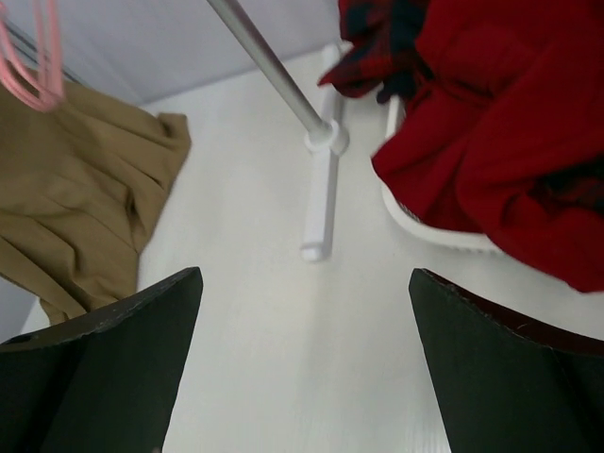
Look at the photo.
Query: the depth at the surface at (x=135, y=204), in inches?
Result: 24 in
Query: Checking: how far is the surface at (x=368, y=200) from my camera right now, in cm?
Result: 47 cm
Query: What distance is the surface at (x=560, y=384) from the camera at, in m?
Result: 0.07 m
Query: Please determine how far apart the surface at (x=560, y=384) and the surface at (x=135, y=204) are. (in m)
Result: 0.65 m
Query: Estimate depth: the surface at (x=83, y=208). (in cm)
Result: 56 cm
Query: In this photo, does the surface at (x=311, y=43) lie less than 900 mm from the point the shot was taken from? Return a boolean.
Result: true
